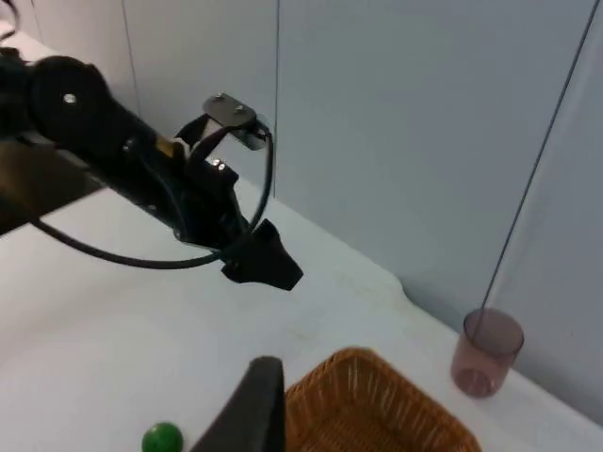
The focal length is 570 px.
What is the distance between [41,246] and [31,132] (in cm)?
56.9

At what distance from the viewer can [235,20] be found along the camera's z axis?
0.890 metres

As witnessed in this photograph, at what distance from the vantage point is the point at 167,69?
1091 mm

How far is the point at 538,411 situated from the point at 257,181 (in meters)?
0.596

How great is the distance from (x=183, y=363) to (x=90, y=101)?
1.410 ft

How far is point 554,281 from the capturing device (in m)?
0.693

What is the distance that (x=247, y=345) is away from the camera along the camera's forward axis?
30.38 inches

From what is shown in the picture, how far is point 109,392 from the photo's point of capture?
27.58 inches

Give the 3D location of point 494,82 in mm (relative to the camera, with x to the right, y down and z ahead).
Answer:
(213, -176, 637)

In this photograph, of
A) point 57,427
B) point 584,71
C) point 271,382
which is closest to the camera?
point 271,382

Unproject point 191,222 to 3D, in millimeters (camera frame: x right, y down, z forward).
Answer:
(-88, -16, 464)

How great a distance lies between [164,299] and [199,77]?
432 mm

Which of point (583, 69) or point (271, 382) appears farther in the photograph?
point (583, 69)

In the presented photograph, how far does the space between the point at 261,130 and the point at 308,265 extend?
0.452m

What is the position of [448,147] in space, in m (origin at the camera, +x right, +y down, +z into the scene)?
(0.183, -0.118, 0.716)

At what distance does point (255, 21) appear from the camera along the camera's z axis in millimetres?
860

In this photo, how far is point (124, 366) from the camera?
28.74 inches

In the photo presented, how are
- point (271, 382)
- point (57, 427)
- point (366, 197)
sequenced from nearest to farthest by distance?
point (271, 382) → point (57, 427) → point (366, 197)

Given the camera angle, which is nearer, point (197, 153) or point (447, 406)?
point (197, 153)

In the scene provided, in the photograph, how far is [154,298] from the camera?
82.3cm

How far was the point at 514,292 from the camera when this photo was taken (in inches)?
29.24

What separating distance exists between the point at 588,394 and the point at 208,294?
1.712 feet
